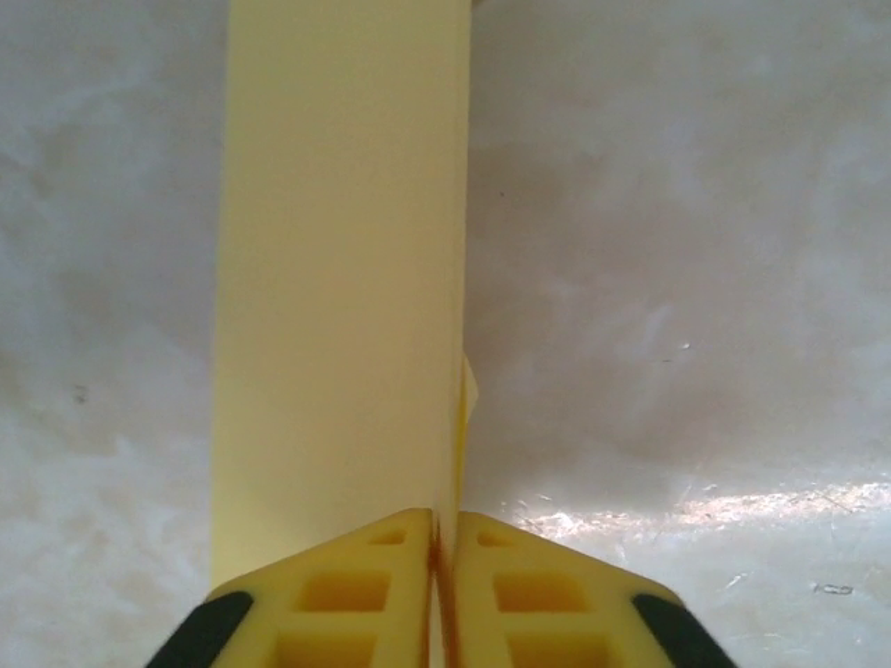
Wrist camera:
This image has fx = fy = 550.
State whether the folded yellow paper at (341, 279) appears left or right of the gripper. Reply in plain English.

Relative to my fingers, the folded yellow paper at (341, 279) is on my left.

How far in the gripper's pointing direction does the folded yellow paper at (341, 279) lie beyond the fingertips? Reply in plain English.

Looking down the gripper's axis, the fingertips are behind the folded yellow paper at (341, 279) by 0.056m.

